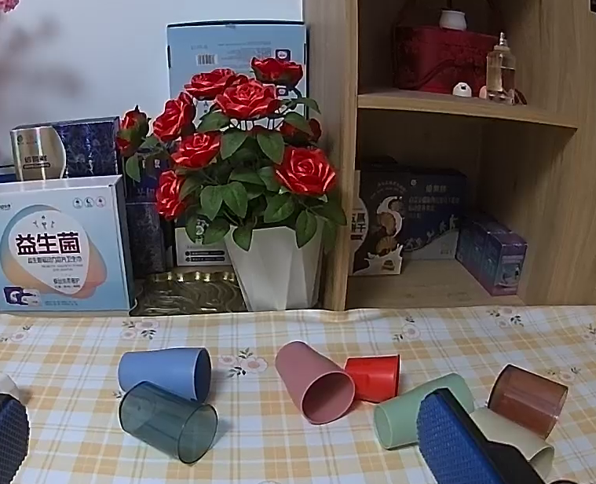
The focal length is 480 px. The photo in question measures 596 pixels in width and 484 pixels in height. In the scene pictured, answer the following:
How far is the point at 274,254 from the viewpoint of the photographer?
2.420 feet

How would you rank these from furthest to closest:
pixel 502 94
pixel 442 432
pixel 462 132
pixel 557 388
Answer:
pixel 462 132
pixel 502 94
pixel 557 388
pixel 442 432

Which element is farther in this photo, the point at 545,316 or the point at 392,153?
the point at 392,153

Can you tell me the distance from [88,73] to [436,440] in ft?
3.448

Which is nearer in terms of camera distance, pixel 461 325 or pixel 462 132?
pixel 461 325

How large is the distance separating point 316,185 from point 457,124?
59.7 centimetres

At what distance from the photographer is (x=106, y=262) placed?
79.8 cm

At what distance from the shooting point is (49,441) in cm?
48.0

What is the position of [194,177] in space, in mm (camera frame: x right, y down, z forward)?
(-144, -91, 662)

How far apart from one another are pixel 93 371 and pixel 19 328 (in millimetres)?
201

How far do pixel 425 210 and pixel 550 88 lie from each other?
1.293ft

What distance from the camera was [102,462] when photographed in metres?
0.465

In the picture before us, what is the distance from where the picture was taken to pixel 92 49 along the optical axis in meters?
0.923

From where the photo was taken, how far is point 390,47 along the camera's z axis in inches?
38.49

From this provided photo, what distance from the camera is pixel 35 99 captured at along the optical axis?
94.0 cm

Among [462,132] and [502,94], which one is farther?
[462,132]

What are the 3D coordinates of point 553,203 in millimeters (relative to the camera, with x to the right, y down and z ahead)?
(485, -74, 821)

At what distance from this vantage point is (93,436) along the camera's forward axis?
50.1 cm

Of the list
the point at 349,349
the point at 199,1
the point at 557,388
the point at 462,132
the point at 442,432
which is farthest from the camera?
the point at 462,132

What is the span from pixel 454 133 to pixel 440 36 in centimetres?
28.2

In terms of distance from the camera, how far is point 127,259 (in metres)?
0.820

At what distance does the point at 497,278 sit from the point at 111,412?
759 millimetres

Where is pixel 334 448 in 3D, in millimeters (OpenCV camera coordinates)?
(48, 235, 522)
